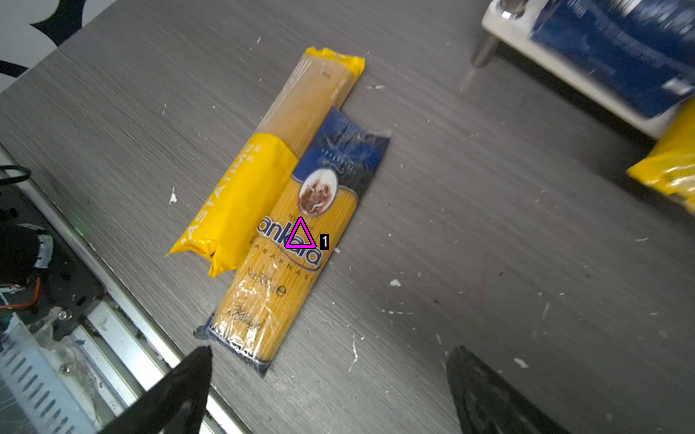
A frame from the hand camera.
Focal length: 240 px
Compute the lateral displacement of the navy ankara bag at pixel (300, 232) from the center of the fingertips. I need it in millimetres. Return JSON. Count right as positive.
{"right_mm": -30}
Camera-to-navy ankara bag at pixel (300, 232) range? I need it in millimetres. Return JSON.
{"result_mm": 254}
